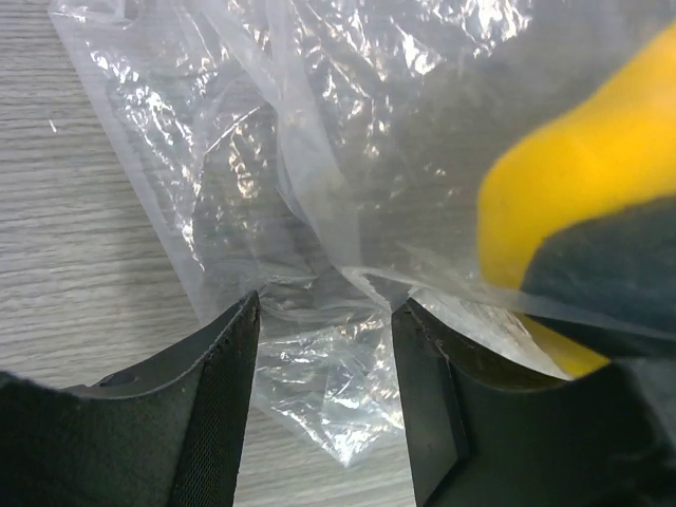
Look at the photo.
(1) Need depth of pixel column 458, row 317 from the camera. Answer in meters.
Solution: Around 0.167 m
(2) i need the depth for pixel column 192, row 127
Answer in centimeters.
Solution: Around 14.2 cm
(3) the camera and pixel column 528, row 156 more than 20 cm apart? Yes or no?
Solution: No
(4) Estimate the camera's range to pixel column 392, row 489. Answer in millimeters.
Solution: Around 169 mm
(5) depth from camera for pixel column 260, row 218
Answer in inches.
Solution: Around 5.8 in
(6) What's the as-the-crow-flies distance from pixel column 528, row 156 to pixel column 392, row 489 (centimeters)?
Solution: Around 14.8 cm
